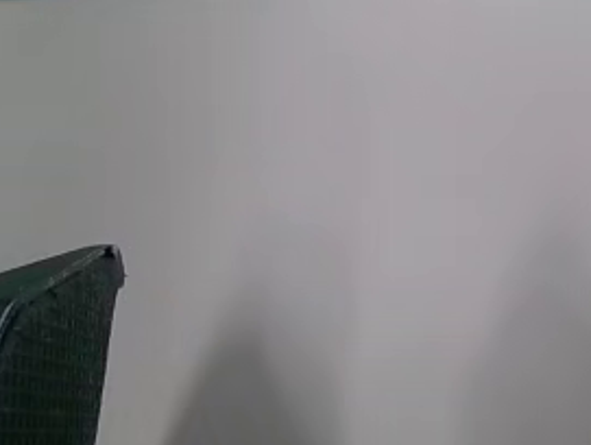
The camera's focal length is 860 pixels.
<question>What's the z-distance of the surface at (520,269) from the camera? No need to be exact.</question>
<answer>0.14 m.</answer>
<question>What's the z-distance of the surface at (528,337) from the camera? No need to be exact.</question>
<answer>0.13 m.</answer>
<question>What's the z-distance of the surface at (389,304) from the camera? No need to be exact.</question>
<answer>0.13 m.</answer>
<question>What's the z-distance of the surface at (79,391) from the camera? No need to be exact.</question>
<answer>0.09 m.</answer>
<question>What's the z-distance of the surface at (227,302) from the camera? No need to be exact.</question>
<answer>0.13 m.</answer>
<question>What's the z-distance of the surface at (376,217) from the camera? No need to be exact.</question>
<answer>0.15 m.</answer>
